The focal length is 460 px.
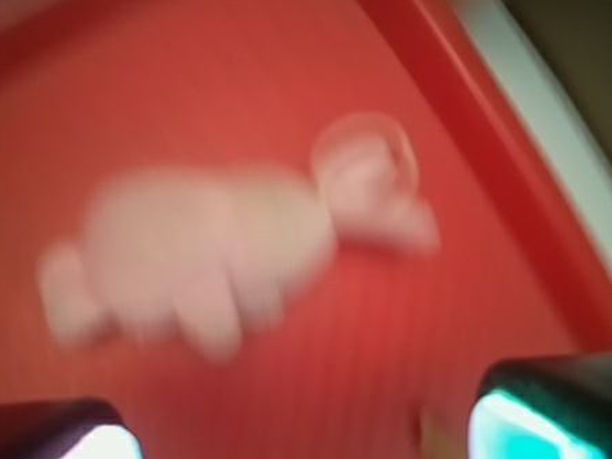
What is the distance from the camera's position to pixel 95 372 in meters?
0.135

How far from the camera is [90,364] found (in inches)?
5.33

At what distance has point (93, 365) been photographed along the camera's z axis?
0.135 m

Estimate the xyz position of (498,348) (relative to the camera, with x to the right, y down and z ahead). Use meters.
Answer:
(0.069, 0.042, 0.158)

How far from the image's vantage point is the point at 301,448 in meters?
0.141

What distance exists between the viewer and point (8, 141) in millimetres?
146

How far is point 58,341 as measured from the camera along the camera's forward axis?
5.32 inches

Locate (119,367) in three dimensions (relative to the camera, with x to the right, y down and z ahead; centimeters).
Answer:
(-5.8, 4.2, 13.6)

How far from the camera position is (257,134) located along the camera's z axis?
160mm

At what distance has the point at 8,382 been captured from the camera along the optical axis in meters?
0.131

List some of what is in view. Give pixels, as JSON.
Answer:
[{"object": "bunny", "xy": [219, 261]}]
